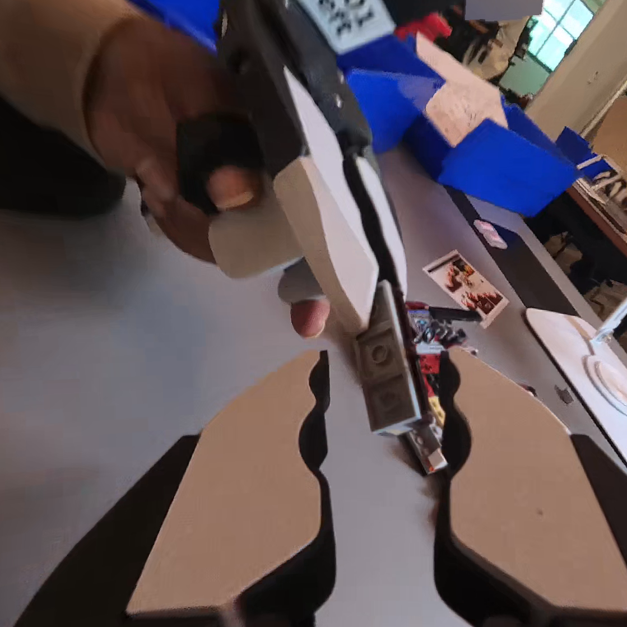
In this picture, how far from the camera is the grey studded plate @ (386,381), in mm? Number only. 137
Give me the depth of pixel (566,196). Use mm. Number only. 1896
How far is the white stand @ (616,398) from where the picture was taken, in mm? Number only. 422
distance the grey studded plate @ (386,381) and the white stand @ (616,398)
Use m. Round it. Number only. 0.42
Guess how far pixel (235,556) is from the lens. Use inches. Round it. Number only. 3
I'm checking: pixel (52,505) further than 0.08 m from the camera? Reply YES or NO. YES
